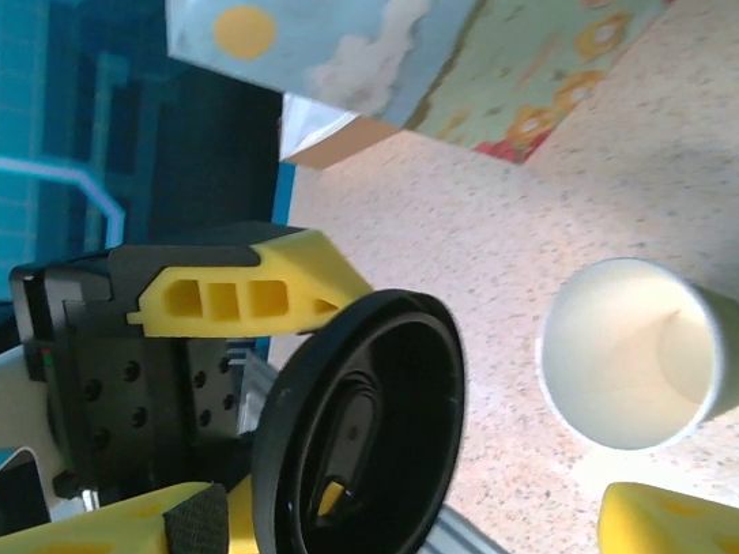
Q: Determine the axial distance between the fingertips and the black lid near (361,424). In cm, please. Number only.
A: 6.0
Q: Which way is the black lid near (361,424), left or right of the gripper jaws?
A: left
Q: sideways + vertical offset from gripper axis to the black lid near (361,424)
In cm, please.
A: 1.3 to the left, then 2.9 down
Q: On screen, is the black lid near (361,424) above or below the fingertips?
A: above
